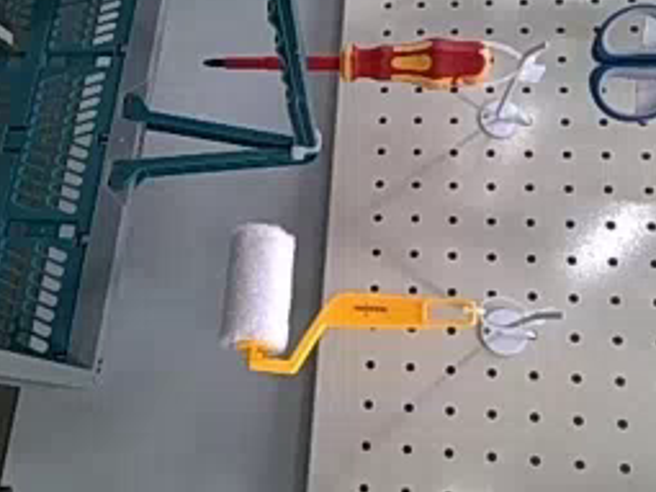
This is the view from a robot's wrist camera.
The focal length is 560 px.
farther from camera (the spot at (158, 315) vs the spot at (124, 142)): The spot at (158, 315)
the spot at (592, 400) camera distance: 15.5 in
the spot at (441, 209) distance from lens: 17.6 in
